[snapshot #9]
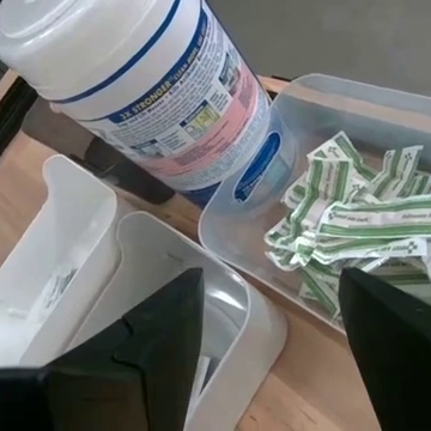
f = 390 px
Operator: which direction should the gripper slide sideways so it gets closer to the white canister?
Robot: Left.
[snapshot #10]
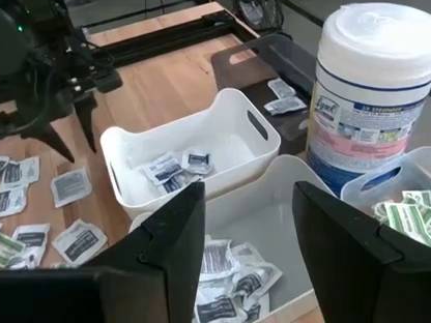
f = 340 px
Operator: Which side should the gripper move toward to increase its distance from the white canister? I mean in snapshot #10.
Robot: Left.
